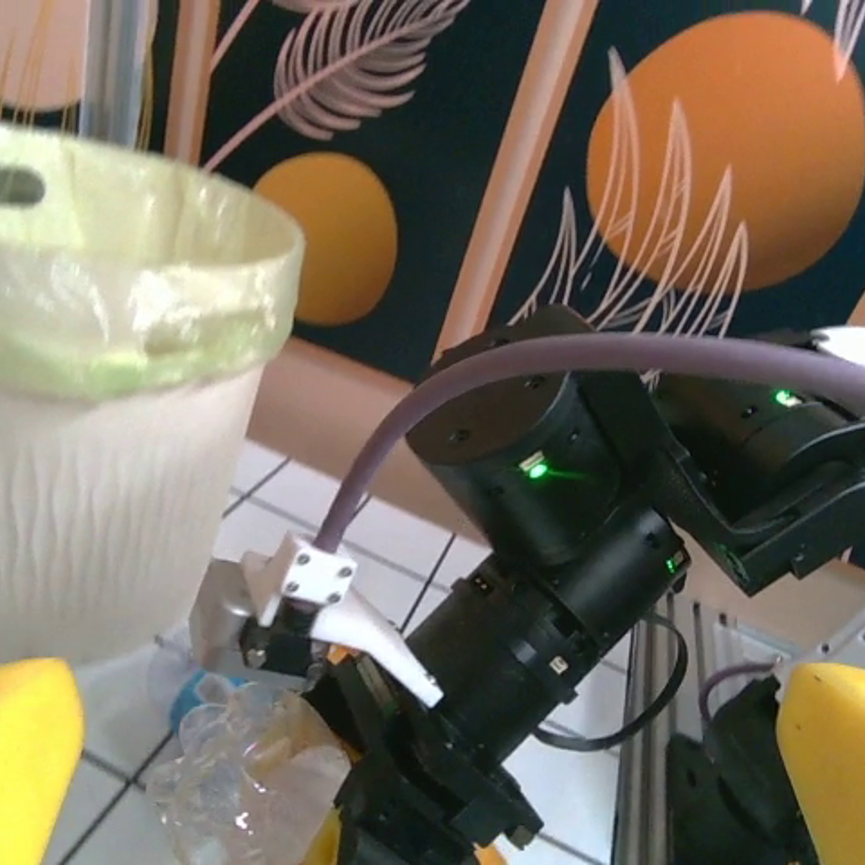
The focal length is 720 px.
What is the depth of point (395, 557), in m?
0.697
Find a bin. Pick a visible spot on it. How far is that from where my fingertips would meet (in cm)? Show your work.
Where the fingertips would meet: pixel (430, 696), depth: about 9.4 cm
Bin: pixel (72, 305), depth: about 33.2 cm
Forward = object depth - fingertip depth = 33.2 - 9.4 = 23.8 cm
Right of the fingertips: about -16.4 cm
Down from the fingertips: about -9.6 cm
Total distance = sqrt(forward^2 + right^2 + down^2) = sqrt(23.8^2 + (-16.4)^2 + (-9.6)^2) = 30.5 cm
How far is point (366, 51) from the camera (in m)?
0.673
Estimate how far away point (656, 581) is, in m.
0.254
